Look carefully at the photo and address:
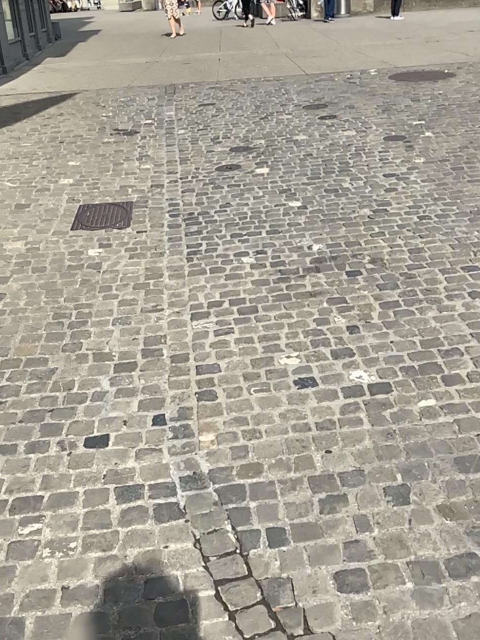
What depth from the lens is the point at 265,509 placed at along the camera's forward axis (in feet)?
7.96

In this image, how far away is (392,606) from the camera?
6.64 ft

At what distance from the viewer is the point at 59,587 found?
7.05 feet

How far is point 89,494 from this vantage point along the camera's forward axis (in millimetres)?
2534

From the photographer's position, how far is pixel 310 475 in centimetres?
255

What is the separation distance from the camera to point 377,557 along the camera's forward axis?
2.19 m

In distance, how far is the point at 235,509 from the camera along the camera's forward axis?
244cm

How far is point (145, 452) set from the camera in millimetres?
2732

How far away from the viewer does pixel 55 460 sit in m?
2.71
